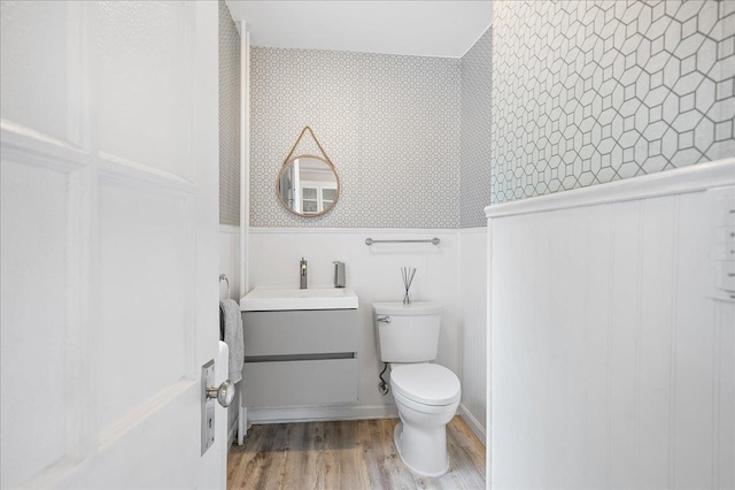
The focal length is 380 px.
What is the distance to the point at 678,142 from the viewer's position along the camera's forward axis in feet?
1.96

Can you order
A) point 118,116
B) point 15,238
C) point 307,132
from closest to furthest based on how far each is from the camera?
point 15,238 < point 118,116 < point 307,132

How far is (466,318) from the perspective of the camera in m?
2.55

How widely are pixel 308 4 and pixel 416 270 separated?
5.68 feet

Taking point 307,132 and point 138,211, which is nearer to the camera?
point 138,211

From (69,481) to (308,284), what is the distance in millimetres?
2171

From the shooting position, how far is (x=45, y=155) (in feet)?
1.12

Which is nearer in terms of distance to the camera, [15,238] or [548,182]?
[15,238]

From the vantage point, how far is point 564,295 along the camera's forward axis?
84 centimetres

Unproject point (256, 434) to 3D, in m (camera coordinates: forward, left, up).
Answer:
(2.31, 0.68, -1.16)

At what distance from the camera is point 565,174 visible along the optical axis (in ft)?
2.83

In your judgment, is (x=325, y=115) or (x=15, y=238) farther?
(x=325, y=115)

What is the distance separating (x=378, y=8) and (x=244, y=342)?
77.7 inches

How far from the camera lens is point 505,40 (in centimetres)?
115

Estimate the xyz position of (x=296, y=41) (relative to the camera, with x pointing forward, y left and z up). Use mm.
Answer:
(2443, 457, 1313)

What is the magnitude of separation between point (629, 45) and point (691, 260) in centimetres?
41

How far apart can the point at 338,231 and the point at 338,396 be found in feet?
3.43

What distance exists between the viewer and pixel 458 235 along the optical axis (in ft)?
8.72

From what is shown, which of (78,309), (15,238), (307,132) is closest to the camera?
(15,238)

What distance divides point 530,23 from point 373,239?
173cm

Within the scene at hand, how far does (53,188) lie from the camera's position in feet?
1.17

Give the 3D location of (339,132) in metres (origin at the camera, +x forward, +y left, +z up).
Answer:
(2.57, 0.19, 0.76)

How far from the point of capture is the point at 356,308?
2.11 metres
